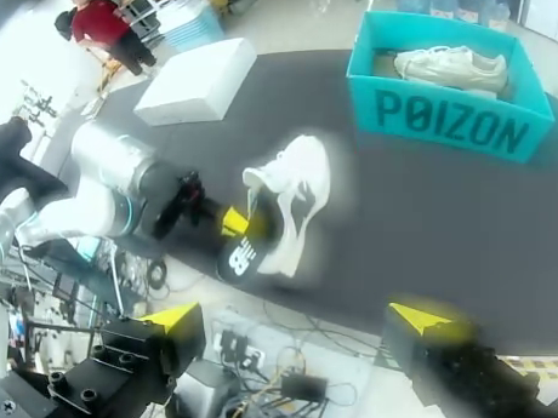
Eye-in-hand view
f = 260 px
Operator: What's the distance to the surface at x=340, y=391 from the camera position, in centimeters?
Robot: 86.9
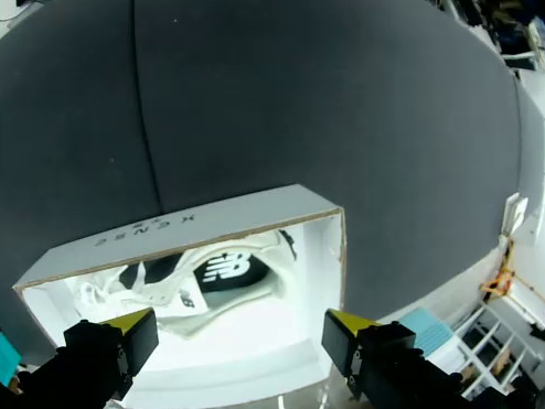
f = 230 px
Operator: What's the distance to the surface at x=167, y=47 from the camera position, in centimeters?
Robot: 20.4
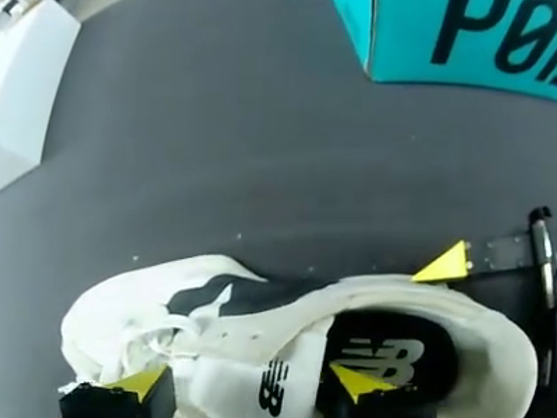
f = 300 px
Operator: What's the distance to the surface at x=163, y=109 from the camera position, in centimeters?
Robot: 25.4
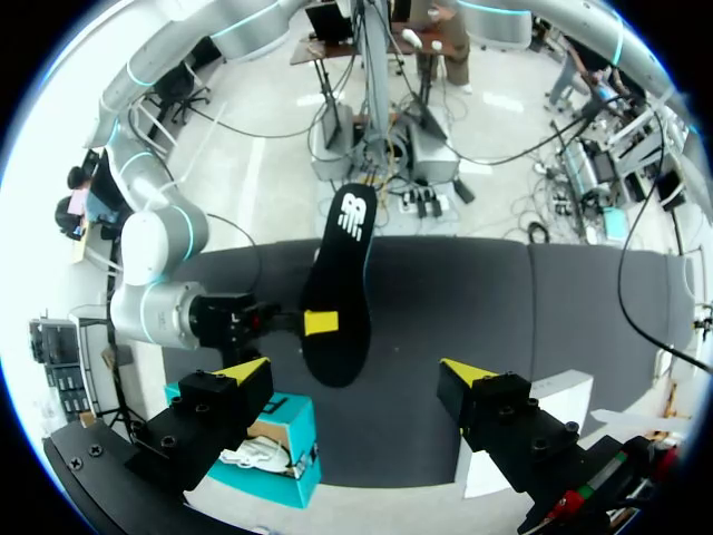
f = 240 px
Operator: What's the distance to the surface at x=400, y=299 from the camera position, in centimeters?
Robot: 53.6
